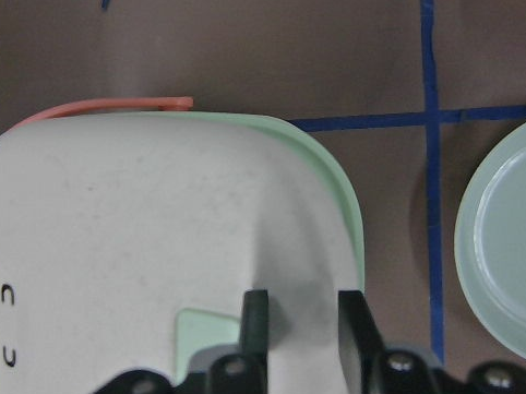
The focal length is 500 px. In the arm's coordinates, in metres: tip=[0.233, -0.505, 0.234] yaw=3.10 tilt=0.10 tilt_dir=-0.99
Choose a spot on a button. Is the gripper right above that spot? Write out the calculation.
Button: at (204, 329)
Where the gripper would land: (303, 314)
Offset right in the image ≈ -0.035 m
Offset up in the image ≈ -0.008 m
Image right, in the arm's axes = (cos(yaw), sin(yaw)) = (cos(3.10), sin(3.10)) = (-0.999, 0.042)
Image up, in the arm's axes = (-sin(yaw), cos(yaw)) = (-0.042, -0.999)
Move = offset right * image right + offset up * image up = -0.035 * (-0.999, 0.042) + (-0.008) * (-0.042, -0.999) = (0.035, 0.007) m
Target = tip + move = (0.233, -0.505) + (0.035, 0.007) = (0.268, -0.498) m
Length of the move = sqrt(0.035^2 + 0.007^2) = 0.036 m
Lined up (within 0.02 m)? 0.036 >= 0.02, so no
